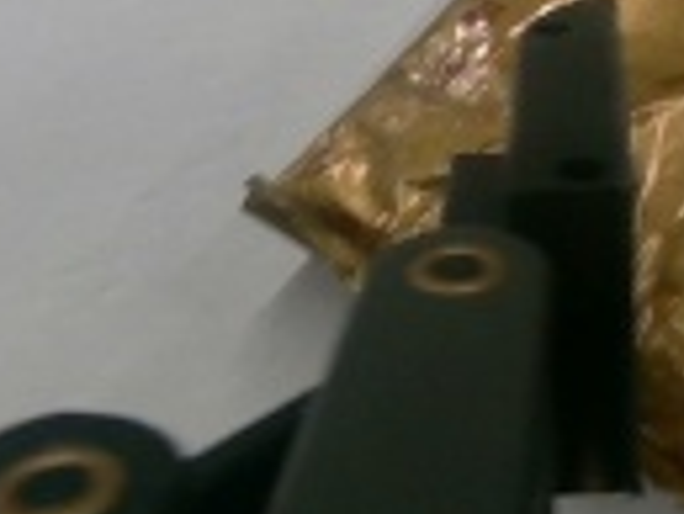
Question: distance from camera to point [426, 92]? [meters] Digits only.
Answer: 0.15

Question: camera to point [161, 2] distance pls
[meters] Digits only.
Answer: 0.19

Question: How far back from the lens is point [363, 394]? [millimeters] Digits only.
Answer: 69

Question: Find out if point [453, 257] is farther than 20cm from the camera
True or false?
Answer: false

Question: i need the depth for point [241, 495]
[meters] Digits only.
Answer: 0.07

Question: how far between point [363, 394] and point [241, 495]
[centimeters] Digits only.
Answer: 1

